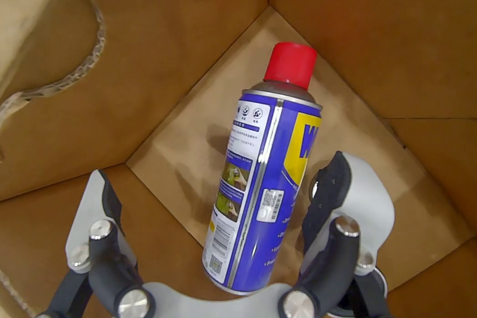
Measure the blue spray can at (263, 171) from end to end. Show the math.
Actual size ≈ 19.3 cm
Edges: (232, 293), (297, 45)
Apparent size = √((297 − 232)² + (293 − 45)²) = 256 px
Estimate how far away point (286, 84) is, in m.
0.147
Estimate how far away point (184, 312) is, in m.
0.056
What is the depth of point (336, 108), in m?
0.190
